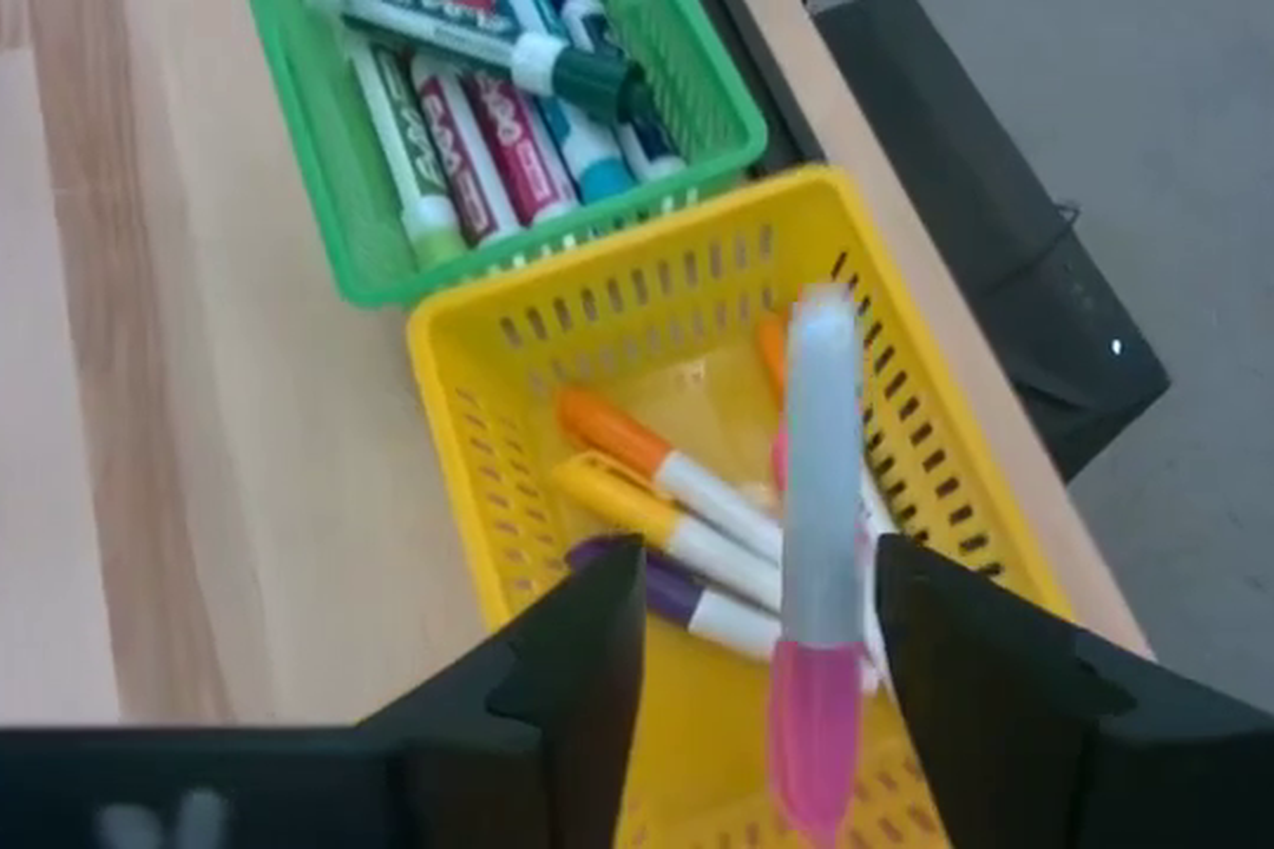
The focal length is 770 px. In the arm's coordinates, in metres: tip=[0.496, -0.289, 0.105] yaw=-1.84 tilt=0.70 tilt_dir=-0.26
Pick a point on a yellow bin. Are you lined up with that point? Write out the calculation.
Yellow bin: pixel (496, 449)
Where the gripper would land if lowered straight down: (730, 625)
Gap right in the picture ≈ -0.059 m
Gap up in the picture ≈ 0.041 m
Picture right, in the arm's axes = (cos(yaw), sin(yaw)) = (cos(-1.84), sin(-1.84)) = (-0.266, -0.964)
Picture up, in the arm's axes = (-sin(yaw), cos(yaw)) = (0.964, -0.266)
Move = gap right × picture right + gap up × picture up = -0.059 × (-0.266, -0.964) + 0.041 × (0.964, -0.266) = (0.055, 0.046) m
Target = tip + move = (0.496, -0.289) + (0.055, 0.046) = (0.551, -0.243) m
Distance to move = √(0.055² + 0.046²) = 0.072 m
Lined up (within 0.02 m)? 0.072 ≥ 0.02, so no
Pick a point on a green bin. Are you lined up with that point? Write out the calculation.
Green bin: pixel (520, 142)
Where the gripper would land if lowered straight down: (730, 625)
Gap right in the picture ≈ -0.063 m
Gap up in the picture ≈ 0.145 m
Picture right, in the arm's axes = (cos(yaw), sin(yaw)) = (cos(-1.84), sin(-1.84)) = (-0.266, -0.964)
Picture up, in the arm's axes = (-sin(yaw), cos(yaw)) = (0.964, -0.266)
Move = gap right × picture right + gap up × picture up = -0.063 × (-0.266, -0.964) + 0.145 × (0.964, -0.266) = (0.157, 0.022) m
Target = tip + move = (0.496, -0.289) + (0.157, 0.022) = (0.653, -0.267) m
Distance to move = √(0.157² + 0.022²) = 0.159 m
Lined up (within 0.02 m)? 0.159 ≥ 0.02, so no
